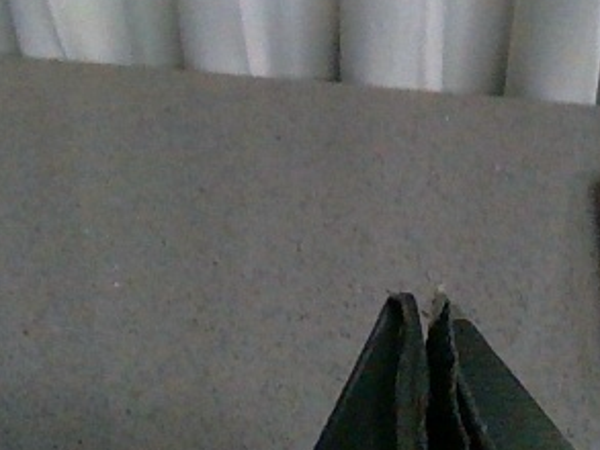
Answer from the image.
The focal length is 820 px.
point <598, 348> camera range (metres):
0.426
farther from camera (point <379, 256> vs point <429, 332>):
point <379, 256>
Distance (point <302, 363>, point <598, 348>) (metres):
0.155
est. distance point <371, 350> to point <379, 256> (metres):
0.405
depth to point <259, 418> (metres):
0.395
camera proximity point <371, 350> vs point <164, 31>:
point <371, 350>
dist point <164, 31> to point <429, 332> (metres):
0.640
camera range to point <302, 363> (metres):
0.423
